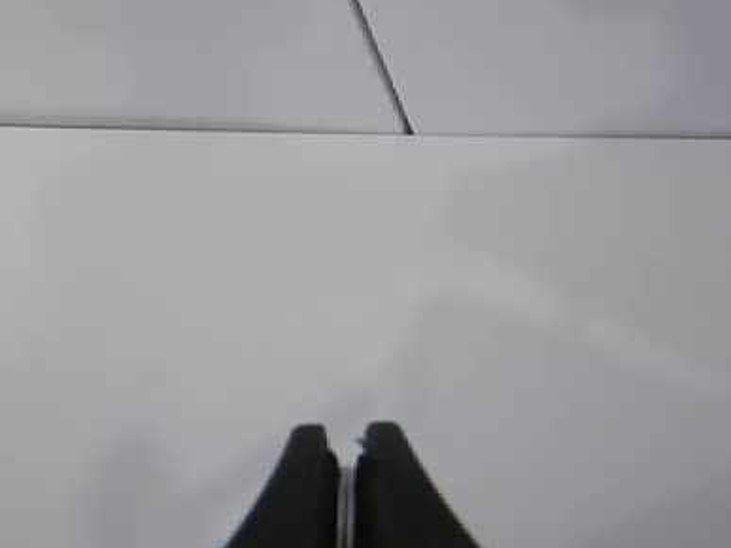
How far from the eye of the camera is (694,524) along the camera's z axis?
272 millimetres

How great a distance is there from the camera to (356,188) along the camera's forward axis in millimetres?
387

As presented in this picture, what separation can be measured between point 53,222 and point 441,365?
0.674 feet

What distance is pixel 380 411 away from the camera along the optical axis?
325 mm

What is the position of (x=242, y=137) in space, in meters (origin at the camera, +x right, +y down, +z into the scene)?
(-0.056, -0.062, 0.421)

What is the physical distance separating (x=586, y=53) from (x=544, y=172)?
51 millimetres

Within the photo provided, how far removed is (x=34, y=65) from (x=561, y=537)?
0.31 metres

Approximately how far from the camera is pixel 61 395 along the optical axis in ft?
1.22

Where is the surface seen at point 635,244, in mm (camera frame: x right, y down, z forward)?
(97, -10, 335)

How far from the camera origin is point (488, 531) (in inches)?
11.41

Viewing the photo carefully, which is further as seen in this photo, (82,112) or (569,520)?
(82,112)

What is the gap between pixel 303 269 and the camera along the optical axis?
37.1 cm

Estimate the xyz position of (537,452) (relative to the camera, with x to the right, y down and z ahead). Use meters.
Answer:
(0.055, 0.058, 0.299)

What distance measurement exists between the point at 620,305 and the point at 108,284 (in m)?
0.21

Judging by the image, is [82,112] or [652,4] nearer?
[652,4]

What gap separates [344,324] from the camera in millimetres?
351

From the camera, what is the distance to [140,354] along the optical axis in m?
0.37

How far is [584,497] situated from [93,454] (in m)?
0.18

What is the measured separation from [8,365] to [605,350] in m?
0.24

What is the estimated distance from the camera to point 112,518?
33.3cm

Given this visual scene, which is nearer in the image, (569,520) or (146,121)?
(569,520)
